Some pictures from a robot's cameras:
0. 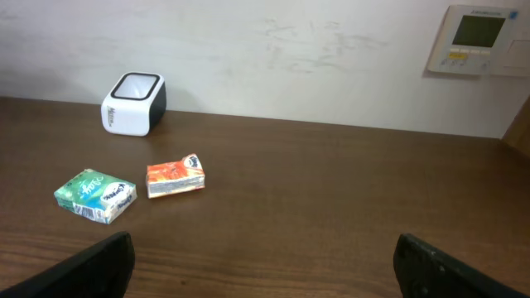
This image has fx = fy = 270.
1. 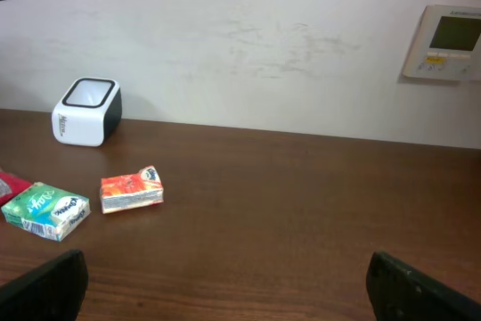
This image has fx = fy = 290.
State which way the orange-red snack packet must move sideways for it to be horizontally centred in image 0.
Right.
